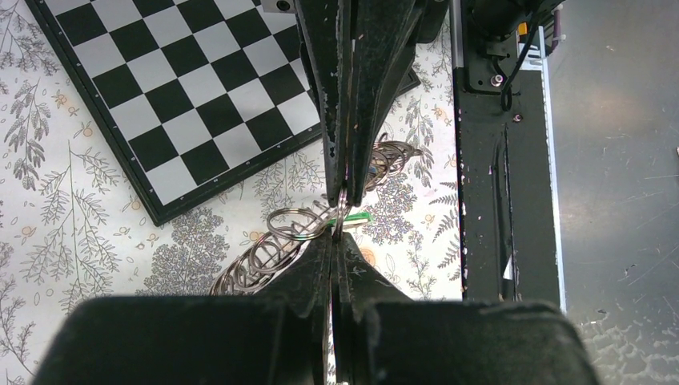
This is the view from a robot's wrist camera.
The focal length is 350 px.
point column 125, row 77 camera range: 336 millimeters
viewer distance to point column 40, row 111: 337 millimeters
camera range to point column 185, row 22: 353 millimeters
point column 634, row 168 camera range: 451 millimeters
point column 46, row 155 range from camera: 333 millimeters
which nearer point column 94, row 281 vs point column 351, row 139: point column 351, row 139
